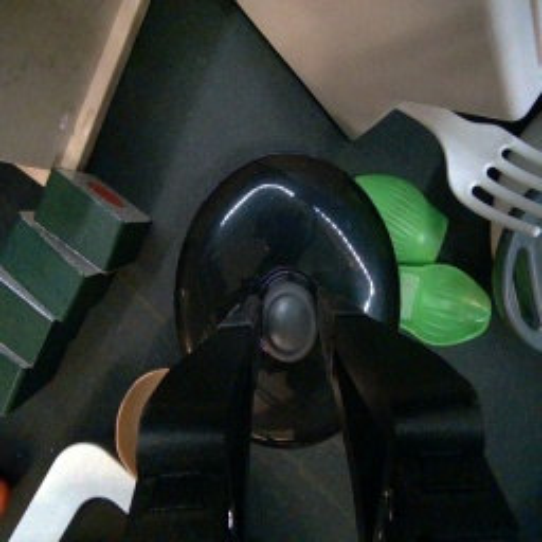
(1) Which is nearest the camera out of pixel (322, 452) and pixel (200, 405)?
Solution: Pixel (200, 405).
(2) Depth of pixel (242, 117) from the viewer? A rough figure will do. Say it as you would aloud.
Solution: Twenty centimetres.
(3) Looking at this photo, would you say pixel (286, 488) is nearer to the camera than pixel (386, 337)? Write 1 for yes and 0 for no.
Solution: 0
